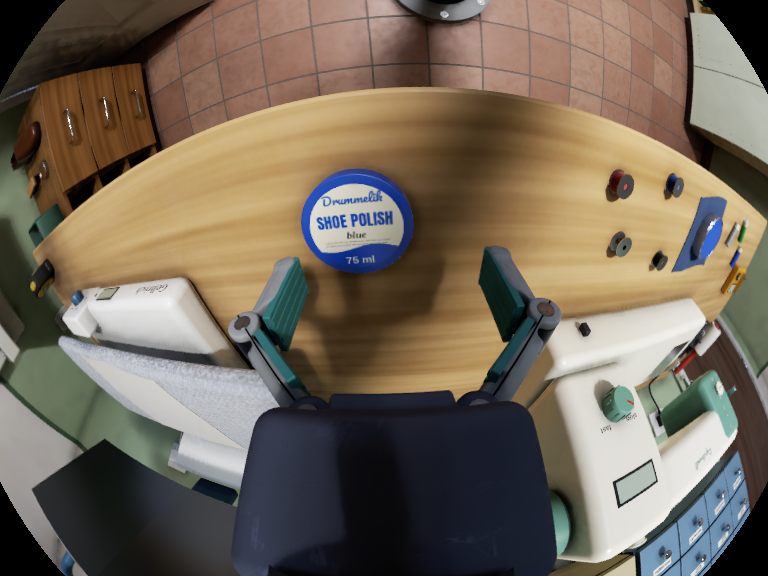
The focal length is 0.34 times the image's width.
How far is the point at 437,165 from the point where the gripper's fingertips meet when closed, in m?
0.078

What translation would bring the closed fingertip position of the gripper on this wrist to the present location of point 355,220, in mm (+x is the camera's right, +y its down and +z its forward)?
(-23, -34, 31)

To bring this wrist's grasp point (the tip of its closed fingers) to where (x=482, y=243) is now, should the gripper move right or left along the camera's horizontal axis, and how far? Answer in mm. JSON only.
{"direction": "right", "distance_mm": 73}

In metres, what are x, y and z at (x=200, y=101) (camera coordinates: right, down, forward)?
(-0.761, -0.774, 0.683)

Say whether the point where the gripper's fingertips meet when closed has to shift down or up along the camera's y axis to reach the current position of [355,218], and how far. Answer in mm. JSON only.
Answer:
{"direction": "up", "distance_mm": 35}

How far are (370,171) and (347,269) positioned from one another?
75 millimetres

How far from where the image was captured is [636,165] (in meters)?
0.129

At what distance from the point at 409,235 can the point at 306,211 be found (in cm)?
7.2

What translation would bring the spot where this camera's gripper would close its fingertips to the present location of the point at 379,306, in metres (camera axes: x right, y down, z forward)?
(-0.008, 0.027, 0.102)

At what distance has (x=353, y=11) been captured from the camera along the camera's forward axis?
521 millimetres

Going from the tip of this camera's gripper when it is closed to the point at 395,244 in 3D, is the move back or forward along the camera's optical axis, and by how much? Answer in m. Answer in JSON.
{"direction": "forward", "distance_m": 0.043}

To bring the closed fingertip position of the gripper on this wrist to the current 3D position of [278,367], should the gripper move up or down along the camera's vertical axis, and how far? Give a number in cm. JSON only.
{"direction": "down", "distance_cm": 3.7}

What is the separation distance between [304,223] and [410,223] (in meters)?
0.072

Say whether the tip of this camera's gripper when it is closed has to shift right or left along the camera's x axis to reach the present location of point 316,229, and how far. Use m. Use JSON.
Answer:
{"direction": "left", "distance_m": 0.051}

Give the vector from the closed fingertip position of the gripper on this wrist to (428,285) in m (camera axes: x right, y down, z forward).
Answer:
(0.034, 0.008, 0.085)

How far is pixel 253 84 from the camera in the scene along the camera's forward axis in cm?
68.1

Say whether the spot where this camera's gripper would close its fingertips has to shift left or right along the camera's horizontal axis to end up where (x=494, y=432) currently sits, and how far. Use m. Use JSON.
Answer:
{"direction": "right", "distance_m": 0.020}

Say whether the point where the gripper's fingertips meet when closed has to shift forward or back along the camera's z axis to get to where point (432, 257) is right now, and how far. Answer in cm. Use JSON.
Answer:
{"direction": "forward", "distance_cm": 6.6}

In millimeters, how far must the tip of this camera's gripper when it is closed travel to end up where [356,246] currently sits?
53

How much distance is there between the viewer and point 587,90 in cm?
61.8
